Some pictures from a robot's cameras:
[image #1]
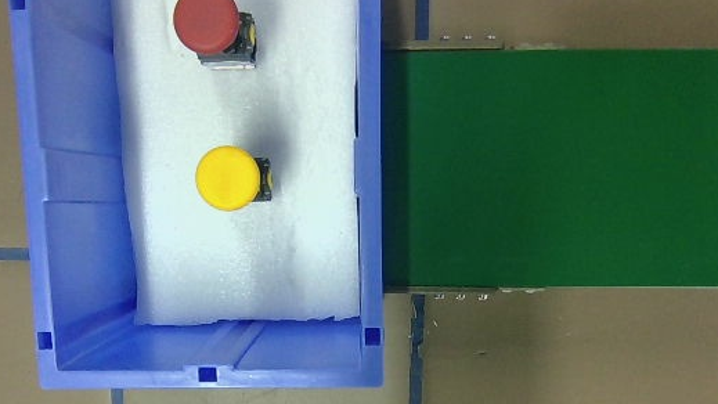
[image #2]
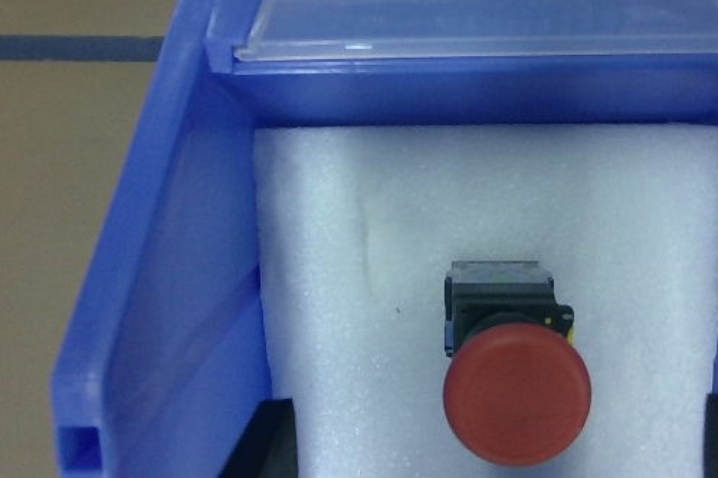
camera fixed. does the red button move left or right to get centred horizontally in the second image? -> left
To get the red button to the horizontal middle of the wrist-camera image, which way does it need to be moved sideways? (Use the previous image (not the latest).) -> right
